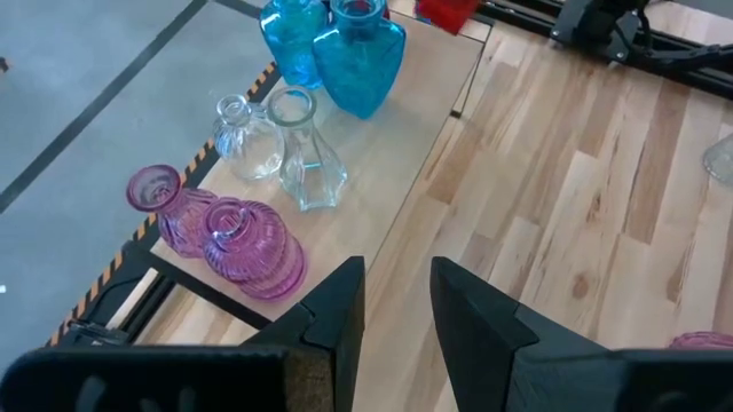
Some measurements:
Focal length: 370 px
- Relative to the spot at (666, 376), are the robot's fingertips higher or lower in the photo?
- In the photo, the robot's fingertips appear higher than the spot at (666, 376).
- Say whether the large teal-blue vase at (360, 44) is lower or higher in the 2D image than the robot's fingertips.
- The large teal-blue vase at (360, 44) is higher in the 2D image.
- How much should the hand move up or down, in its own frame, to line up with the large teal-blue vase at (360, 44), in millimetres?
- It's 81 mm up in the gripper's frame.
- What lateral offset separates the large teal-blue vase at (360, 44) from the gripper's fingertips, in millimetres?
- That's 19 mm left.
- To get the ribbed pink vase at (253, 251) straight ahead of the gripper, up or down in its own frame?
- Go down.
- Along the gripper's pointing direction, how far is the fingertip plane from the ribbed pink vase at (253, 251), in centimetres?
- 12.9 cm more.
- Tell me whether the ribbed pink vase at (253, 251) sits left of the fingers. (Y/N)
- Y
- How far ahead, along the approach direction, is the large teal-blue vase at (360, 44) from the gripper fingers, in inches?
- Approximately 10.4 in.
